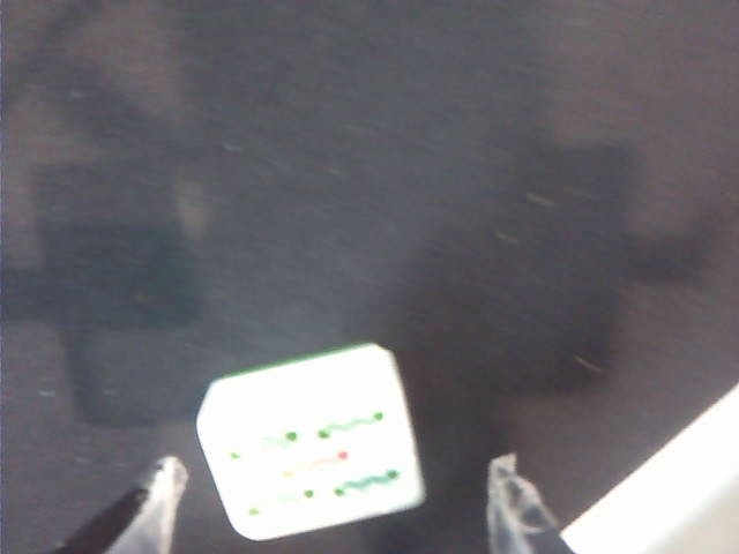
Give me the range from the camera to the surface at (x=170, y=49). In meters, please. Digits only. 0.112
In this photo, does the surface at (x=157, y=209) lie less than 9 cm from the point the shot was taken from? No.
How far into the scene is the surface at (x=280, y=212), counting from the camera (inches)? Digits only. 4.8
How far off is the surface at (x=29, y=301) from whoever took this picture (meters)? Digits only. 0.125
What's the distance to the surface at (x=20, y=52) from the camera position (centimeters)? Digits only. 11.0
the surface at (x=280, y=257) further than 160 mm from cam No.
